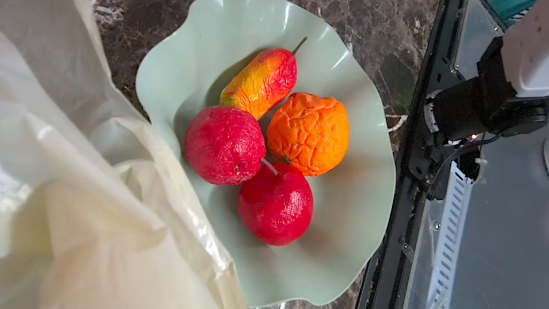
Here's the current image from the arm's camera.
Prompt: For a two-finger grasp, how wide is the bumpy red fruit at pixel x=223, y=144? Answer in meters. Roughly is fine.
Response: 0.06m

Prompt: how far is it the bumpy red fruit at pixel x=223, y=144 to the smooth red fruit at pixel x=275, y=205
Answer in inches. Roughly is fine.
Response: 2in

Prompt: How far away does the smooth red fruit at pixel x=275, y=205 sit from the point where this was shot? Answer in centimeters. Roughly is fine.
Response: 26cm

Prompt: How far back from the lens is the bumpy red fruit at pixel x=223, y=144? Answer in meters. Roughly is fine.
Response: 0.25m

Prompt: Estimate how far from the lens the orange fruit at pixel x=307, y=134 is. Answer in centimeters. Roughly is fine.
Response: 28cm

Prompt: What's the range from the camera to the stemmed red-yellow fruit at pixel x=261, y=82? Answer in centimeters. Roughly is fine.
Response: 29cm

